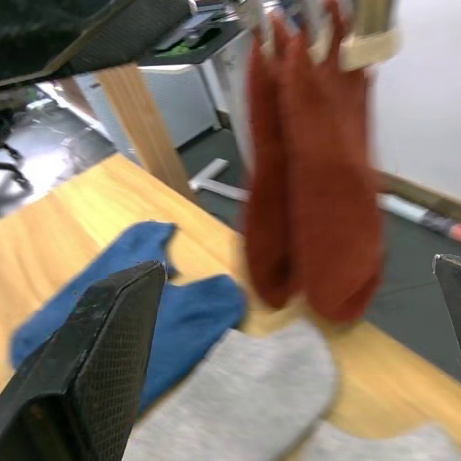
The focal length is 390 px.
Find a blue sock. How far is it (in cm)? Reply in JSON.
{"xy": [198, 310], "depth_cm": 33.4}
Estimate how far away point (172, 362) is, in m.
0.30
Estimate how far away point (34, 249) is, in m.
0.47
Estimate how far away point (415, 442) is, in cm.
23.3
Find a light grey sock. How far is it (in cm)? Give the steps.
Location: (422, 450)
Opposite edges: (307, 446), (456, 446)
Apparent span = 456 - 307 = 149 px
True span ≈ 8.8 cm
Depth = focal length × true span / apparent span = 390 × 8.8 / 149 = 23.0 cm
